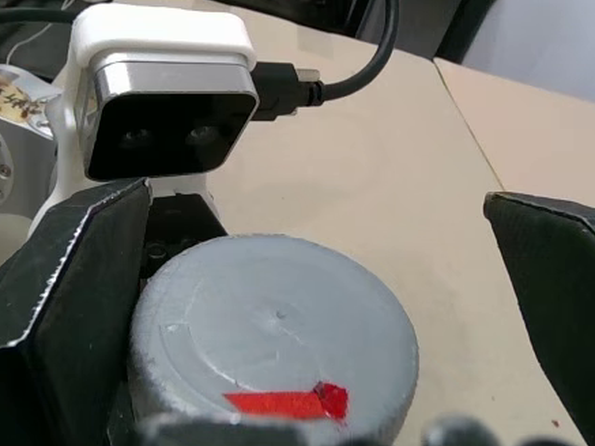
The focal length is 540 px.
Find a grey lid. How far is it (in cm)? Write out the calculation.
Location: (264, 313)
Endpoints: (135, 312), (417, 363)
Apparent span = √((417 - 135)² + (363 - 312)²) = 287 px
True span ≈ 4.6 cm
Depth = focal length × true span / apparent span = 540 × 4.6 / 287 = 8.7 cm
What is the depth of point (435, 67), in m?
0.667
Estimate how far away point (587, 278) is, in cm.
7.2
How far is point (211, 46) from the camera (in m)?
0.133
